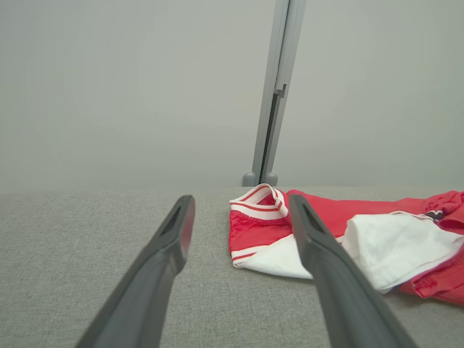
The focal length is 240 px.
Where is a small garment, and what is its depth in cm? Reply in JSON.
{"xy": [396, 245], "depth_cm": 22.9}
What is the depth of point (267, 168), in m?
0.743
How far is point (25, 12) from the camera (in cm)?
43.1
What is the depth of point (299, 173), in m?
0.775
